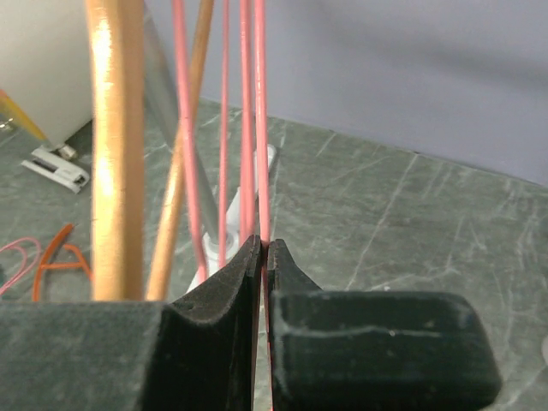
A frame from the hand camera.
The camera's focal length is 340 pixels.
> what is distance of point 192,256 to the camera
50.7 cm
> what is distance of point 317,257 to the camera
51.1 cm
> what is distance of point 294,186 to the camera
56.4 cm
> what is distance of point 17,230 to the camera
51.8 cm
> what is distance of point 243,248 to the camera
12.7 cm
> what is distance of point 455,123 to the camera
53.5 cm
